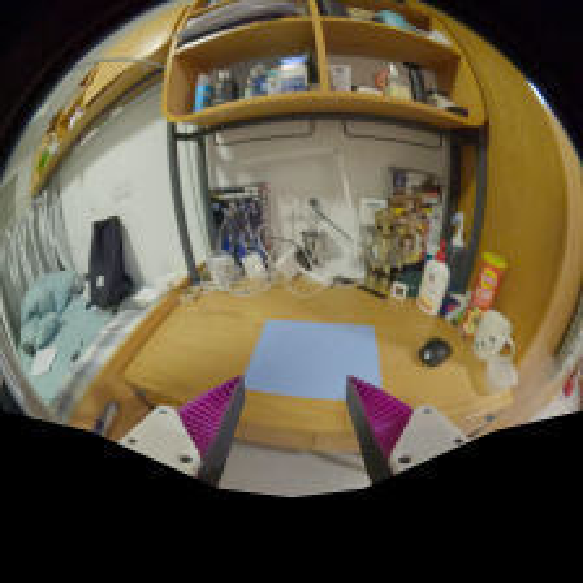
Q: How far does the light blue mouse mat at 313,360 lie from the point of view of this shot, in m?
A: 0.453 meters
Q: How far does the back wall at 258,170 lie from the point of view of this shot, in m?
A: 0.714 meters
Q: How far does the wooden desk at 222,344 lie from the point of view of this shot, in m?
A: 0.509 meters
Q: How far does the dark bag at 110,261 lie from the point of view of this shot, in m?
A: 0.893 meters
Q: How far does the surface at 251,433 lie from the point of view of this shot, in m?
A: 0.379 meters
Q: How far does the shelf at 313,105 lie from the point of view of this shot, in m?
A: 0.415 meters
